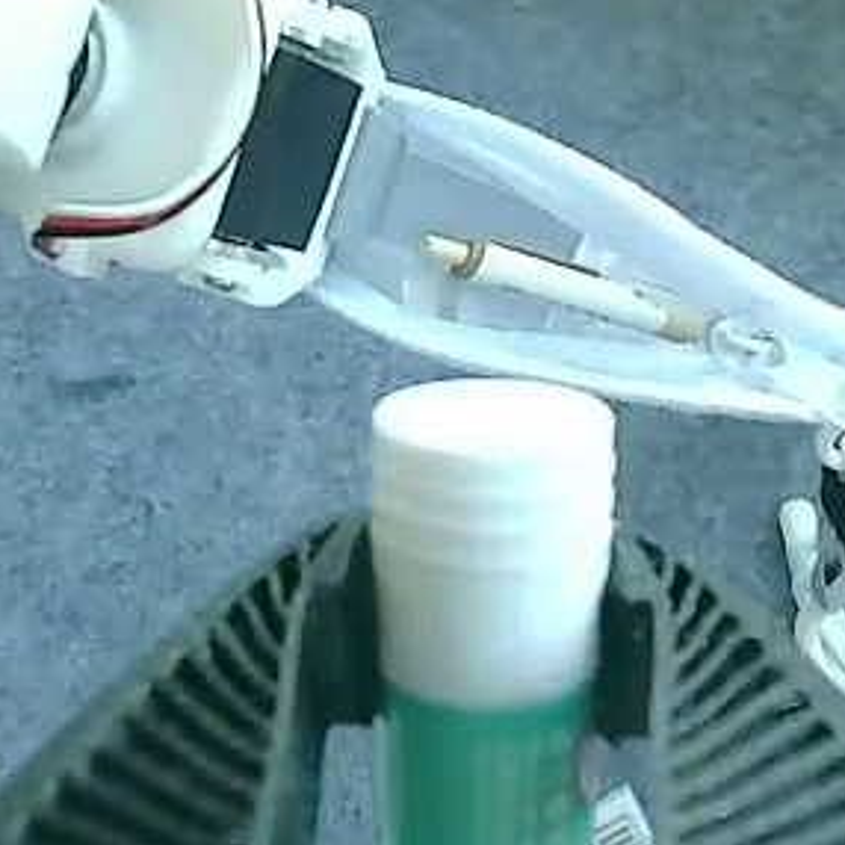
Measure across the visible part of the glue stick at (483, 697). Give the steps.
Actual size ≈ 1.8 cm
Opposite edges: (385, 697), (589, 697)
Apparent size = 589 - 385 = 204 px
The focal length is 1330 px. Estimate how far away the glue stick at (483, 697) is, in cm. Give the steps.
Distance = focal length × actual size / apparent size = 1330 × 1.8 / 204 = 11.7 cm
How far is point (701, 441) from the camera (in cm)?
41.4
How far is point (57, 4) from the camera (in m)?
0.172
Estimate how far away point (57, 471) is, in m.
0.445
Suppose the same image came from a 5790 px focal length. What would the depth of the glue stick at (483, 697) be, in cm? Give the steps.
Distance = focal length × actual size / apparent size = 5790 × 1.8 / 204 = 51.1 cm
